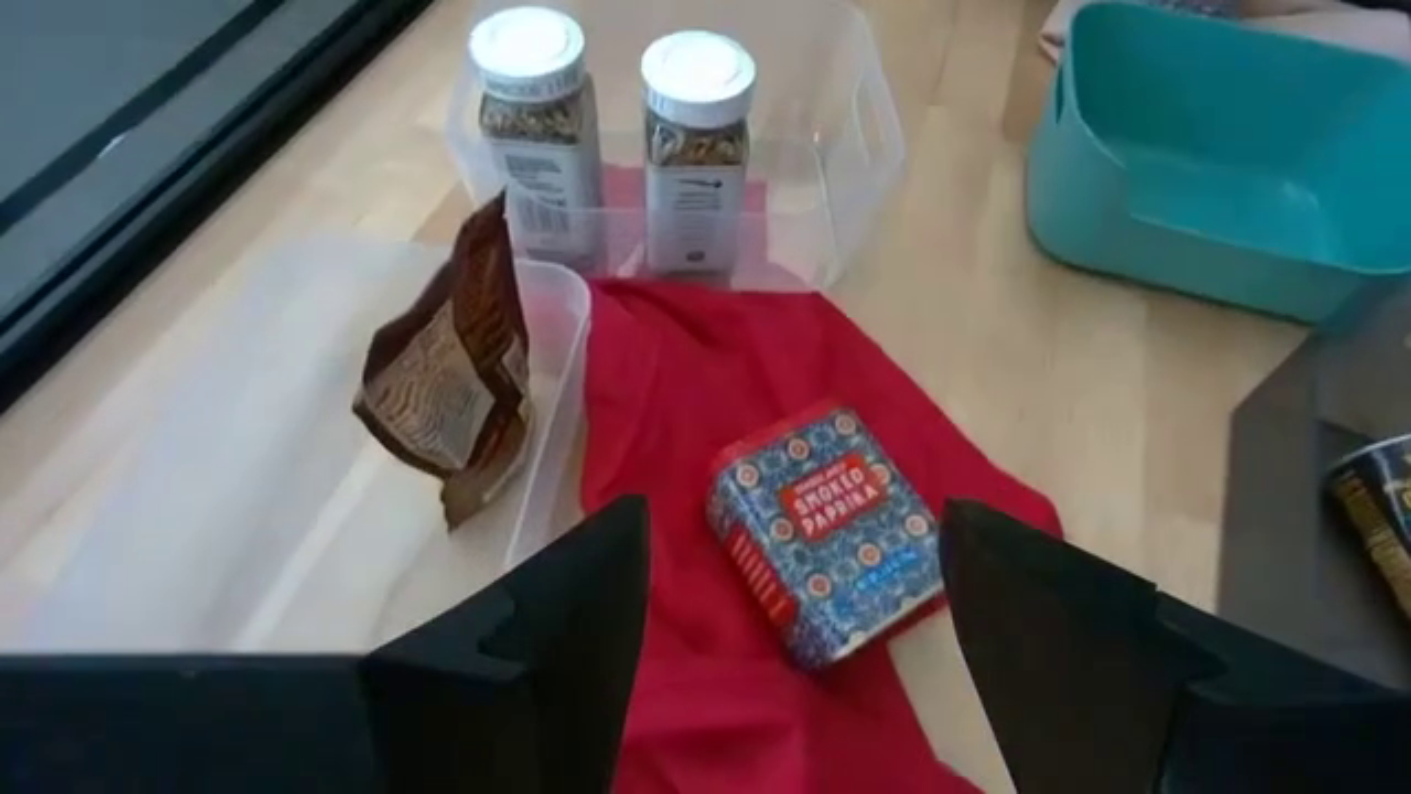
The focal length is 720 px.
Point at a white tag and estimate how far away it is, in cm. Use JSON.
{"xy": [693, 195], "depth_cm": 30.3}
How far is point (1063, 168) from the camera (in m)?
0.36
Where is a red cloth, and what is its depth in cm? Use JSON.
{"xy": [713, 360], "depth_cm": 32.4}
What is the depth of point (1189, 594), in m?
0.30
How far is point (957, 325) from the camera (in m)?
0.37
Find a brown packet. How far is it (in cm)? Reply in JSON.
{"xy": [444, 406], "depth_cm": 23.7}
